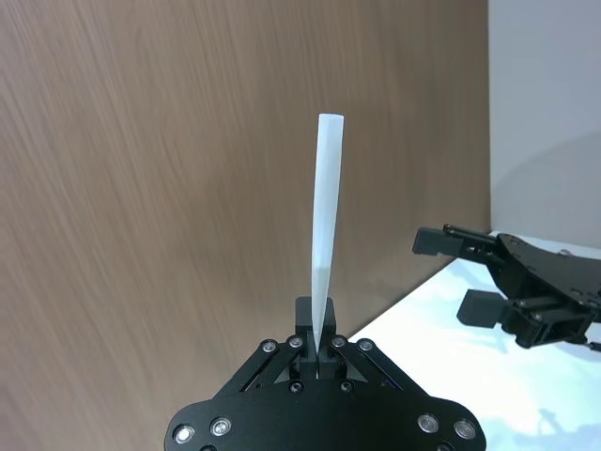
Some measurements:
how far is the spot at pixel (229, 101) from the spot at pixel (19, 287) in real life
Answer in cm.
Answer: 27 centimeters
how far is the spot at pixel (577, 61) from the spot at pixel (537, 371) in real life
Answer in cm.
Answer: 52 centimeters
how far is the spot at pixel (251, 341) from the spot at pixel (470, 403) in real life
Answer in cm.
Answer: 28 centimeters
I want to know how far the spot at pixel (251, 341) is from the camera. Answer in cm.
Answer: 48 centimeters
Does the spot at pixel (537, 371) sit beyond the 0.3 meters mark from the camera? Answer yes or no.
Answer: yes
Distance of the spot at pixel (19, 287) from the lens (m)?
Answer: 0.32 meters
